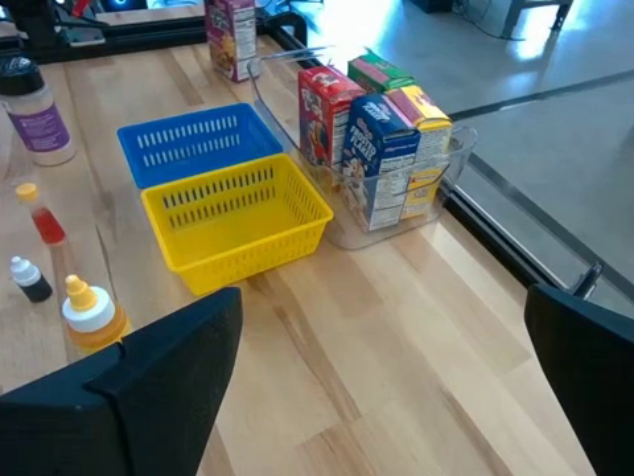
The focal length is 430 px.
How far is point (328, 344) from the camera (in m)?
0.376
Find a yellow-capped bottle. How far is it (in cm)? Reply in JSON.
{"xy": [97, 317], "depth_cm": 27.1}
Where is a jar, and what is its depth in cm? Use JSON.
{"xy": [23, 91], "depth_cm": 44.0}
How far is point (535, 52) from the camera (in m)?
3.086
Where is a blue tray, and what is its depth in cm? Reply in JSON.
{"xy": [181, 146], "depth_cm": 51.0}
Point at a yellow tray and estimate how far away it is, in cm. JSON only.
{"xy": [241, 217], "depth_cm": 46.8}
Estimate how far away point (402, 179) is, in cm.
42.9
